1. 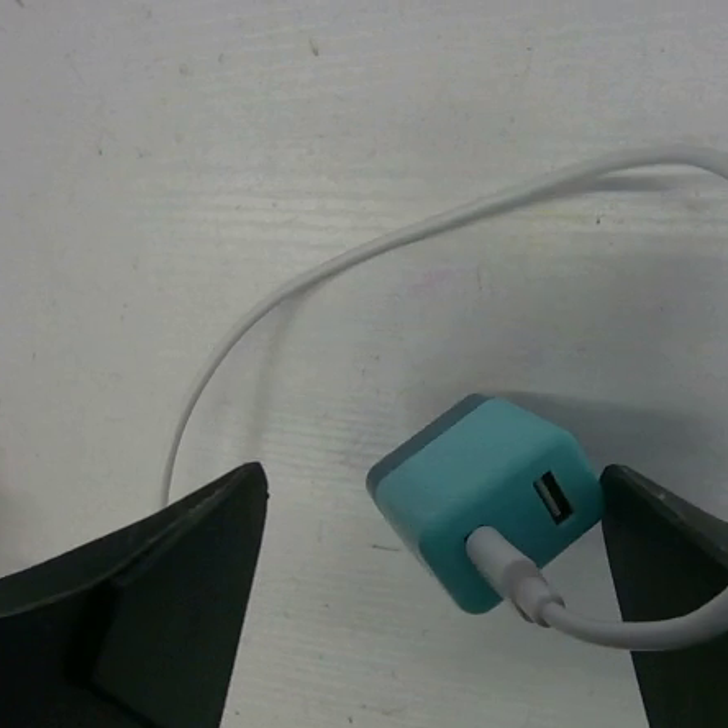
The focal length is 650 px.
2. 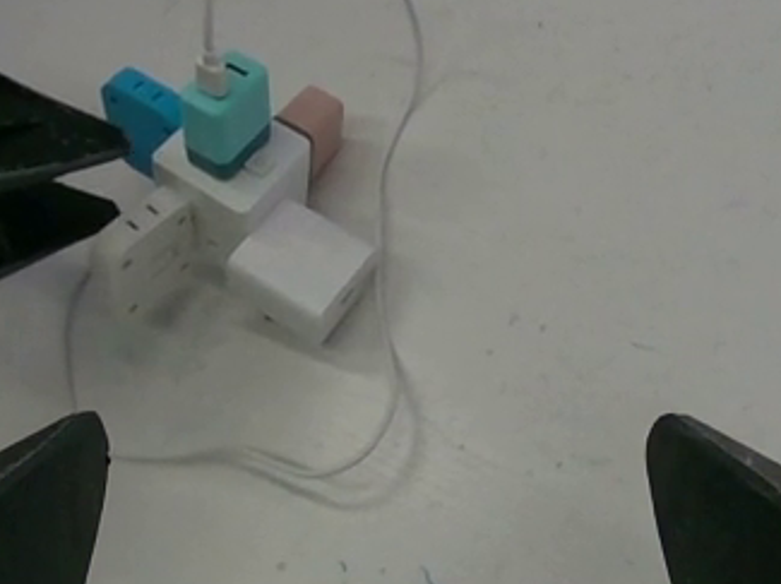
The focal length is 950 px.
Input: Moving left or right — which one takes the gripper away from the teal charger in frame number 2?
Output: Right.
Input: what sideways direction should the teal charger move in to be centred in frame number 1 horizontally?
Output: Left.
